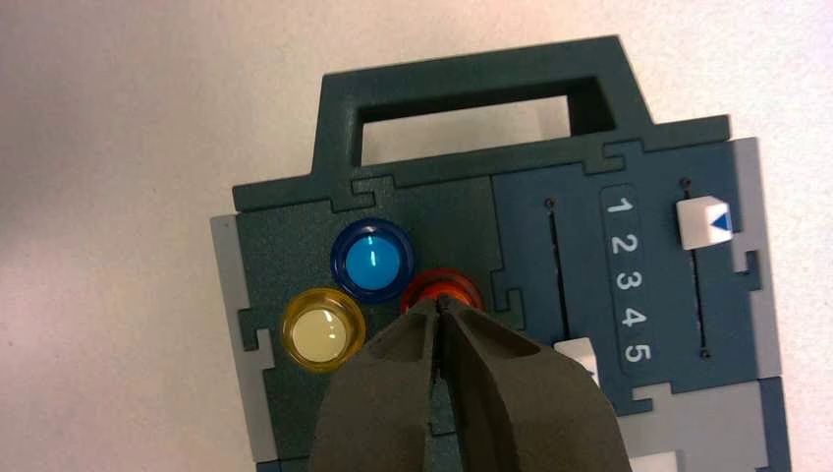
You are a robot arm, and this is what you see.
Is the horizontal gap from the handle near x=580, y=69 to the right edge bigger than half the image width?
No.
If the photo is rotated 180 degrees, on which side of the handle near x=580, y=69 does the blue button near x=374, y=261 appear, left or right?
Right.
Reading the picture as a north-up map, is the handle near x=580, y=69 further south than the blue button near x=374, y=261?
No.
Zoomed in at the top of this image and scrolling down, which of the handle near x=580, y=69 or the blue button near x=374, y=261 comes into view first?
The handle.
